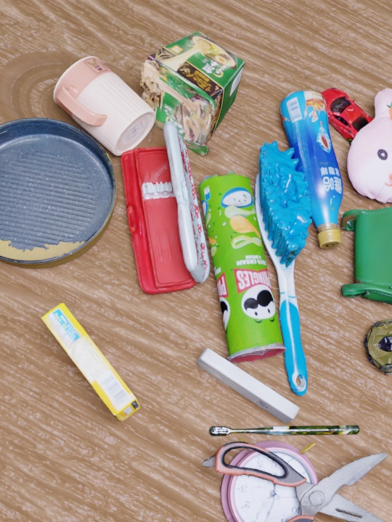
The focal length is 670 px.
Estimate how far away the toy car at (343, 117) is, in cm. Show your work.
Opposite edges: (321, 92), (360, 129)
Real size across the view ≈ 7.7 cm
Size in the image = √((360 - 321)² + (129 - 92)²) = 54 px
Distance = focal length × real size / size in the image = 670 × 7.7 / 54 = 95.5 cm
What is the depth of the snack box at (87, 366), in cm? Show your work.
Opposite edges: (50, 309), (131, 415)
Real size across the view ≈ 15.4 cm
Size in the image = √((131 - 50)² + (415 - 309)²) = 133 px
Distance = focal length × real size / size in the image = 670 × 15.4 / 133 = 77.6 cm
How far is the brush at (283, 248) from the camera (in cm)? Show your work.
Opposite edges: (272, 143), (307, 389)
Real size across the view ≈ 31.6 cm
Size in the image = √((307 - 272)² + (389 - 143)²) = 248 px
Distance = focal length × real size / size in the image = 670 × 31.6 / 248 = 85.4 cm
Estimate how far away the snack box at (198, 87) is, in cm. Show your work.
Opposite edges: (206, 35), (159, 126)
Real size across the view ≈ 13.7 cm
Size in the image = √((206 - 159)² + (126 - 35)²) = 102 px
Distance = focal length × real size / size in the image = 670 × 13.7 / 102 = 90.0 cm
